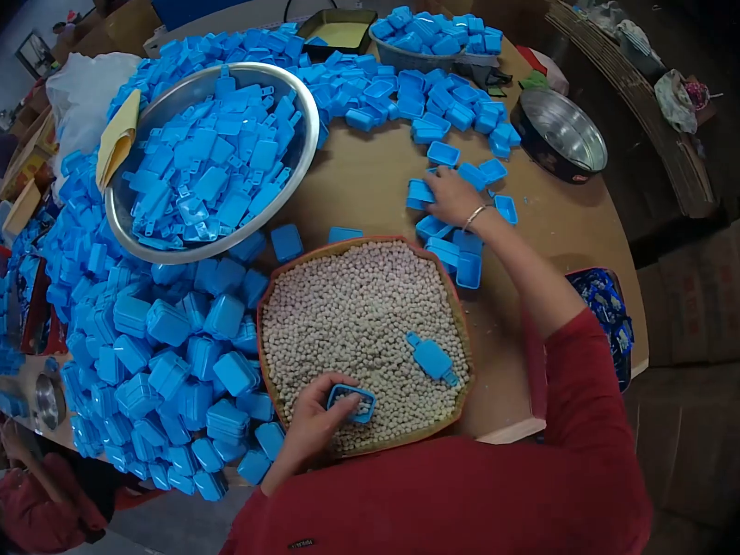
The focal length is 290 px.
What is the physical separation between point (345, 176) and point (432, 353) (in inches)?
13.41

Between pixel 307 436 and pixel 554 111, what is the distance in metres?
0.917

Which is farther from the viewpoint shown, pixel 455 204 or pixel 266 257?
pixel 266 257

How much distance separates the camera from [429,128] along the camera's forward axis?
49.8cm

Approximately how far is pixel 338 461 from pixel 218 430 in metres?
0.172

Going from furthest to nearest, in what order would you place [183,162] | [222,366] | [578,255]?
1. [578,255]
2. [183,162]
3. [222,366]

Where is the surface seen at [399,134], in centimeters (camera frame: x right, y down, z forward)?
(6.3, -29.4, 53.2)

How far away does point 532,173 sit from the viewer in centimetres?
53.7

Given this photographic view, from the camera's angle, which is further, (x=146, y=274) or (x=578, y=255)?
(x=578, y=255)

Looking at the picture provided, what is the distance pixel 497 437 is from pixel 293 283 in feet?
1.377

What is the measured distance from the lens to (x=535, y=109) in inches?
22.47

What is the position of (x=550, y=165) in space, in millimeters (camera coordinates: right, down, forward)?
(409, -256, 513)

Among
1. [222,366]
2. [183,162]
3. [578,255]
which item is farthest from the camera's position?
[578,255]

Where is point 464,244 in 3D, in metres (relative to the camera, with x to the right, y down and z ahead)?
(0.156, -0.055, 0.451)

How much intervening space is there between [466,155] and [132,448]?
0.879 m

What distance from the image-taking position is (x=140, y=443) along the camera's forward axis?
11.80 inches

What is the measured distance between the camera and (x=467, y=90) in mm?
531

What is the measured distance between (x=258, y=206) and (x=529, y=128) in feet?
1.907

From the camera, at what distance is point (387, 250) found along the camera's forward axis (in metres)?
0.429

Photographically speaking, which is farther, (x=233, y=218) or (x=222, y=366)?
(x=233, y=218)

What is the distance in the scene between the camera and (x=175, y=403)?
1.007ft

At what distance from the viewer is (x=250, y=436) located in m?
0.344

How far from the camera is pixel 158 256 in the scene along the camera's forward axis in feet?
0.998
